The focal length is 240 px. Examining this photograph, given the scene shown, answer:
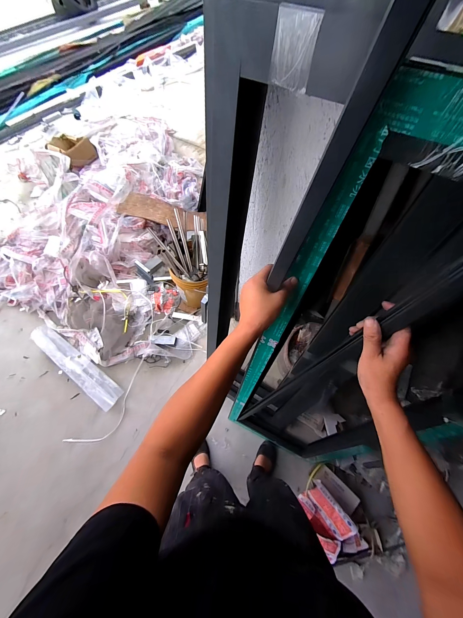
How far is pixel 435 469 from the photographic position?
0.314 meters

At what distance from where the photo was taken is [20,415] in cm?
139.6

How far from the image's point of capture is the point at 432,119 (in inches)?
8.40

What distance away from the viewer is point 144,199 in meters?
1.868

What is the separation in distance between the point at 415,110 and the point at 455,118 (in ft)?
0.107

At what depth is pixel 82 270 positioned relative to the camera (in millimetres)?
1709

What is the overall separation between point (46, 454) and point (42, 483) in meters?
0.141

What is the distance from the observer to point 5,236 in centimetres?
200.5

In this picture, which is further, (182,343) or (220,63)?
(182,343)

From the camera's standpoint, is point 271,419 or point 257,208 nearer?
point 257,208

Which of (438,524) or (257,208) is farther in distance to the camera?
(257,208)

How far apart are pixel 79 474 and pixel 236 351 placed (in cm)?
152.3

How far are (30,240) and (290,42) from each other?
7.498 feet

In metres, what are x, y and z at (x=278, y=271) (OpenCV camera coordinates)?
(0.072, -0.057, 0.365)

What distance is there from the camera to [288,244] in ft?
1.066

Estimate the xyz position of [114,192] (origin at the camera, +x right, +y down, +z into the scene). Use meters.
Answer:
(-0.926, -0.918, 1.887)

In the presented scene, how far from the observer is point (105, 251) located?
168.9 centimetres

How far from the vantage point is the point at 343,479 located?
3.950ft

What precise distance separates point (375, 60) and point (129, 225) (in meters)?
1.872

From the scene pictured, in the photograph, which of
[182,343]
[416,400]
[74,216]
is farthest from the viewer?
[74,216]

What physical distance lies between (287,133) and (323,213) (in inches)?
12.22

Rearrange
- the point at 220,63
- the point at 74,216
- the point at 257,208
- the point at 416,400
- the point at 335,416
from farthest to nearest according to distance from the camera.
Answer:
the point at 74,216 > the point at 335,416 > the point at 257,208 > the point at 416,400 > the point at 220,63

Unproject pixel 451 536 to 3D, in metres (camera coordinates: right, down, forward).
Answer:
(0.253, 0.261, 0.274)
